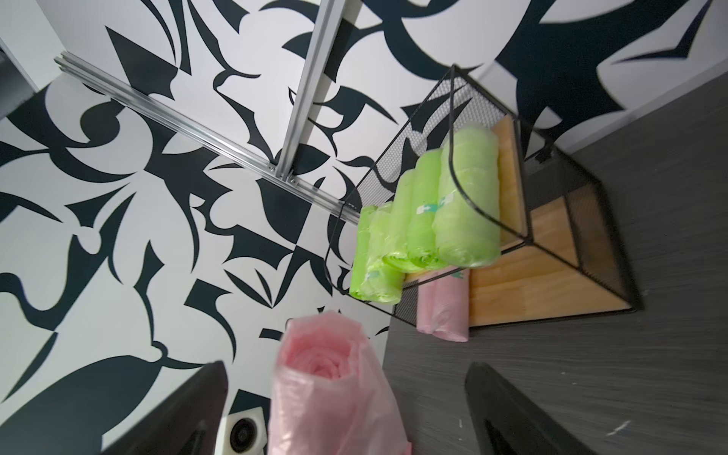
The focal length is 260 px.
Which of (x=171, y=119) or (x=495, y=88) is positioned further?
(x=171, y=119)

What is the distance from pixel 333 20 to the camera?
34.9 centimetres

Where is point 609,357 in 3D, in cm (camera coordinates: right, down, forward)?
(26.3, 12.1, 25.8)

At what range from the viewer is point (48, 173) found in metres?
0.519

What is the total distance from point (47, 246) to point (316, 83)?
583 millimetres

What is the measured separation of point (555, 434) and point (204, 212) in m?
0.686

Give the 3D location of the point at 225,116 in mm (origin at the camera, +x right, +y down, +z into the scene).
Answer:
(-291, -246, 596)

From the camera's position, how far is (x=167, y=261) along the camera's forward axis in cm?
55.2

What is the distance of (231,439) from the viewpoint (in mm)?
197

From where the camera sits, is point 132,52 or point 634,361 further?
point 132,52

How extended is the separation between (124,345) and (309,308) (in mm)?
364

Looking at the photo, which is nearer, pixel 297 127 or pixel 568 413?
pixel 568 413

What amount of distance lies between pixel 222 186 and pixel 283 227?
0.584ft

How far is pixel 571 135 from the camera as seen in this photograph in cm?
39.7

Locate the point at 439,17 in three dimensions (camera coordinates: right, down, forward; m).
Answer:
(0.118, -0.261, 0.336)

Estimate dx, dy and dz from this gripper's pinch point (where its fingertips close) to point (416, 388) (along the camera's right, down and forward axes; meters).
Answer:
(0.125, 0.231, 0.390)

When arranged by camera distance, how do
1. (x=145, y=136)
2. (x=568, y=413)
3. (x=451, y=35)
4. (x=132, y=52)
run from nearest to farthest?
(x=568, y=413)
(x=451, y=35)
(x=132, y=52)
(x=145, y=136)

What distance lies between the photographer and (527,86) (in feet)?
1.206

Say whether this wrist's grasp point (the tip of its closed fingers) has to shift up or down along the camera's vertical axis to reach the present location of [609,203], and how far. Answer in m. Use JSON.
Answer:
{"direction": "up", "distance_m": 0.081}

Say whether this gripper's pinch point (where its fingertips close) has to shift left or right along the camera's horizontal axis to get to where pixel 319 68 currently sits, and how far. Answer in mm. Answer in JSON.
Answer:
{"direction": "left", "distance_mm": 50}

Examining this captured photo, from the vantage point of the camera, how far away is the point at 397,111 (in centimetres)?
46.3

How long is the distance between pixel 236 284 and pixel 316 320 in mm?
530

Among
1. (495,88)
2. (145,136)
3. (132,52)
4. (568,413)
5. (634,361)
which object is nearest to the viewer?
(634,361)

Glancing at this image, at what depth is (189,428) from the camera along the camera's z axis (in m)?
0.078

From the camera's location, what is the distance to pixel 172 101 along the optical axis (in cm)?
60.7

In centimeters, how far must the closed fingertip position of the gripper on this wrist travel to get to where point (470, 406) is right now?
4.6

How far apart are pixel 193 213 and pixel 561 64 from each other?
0.721m
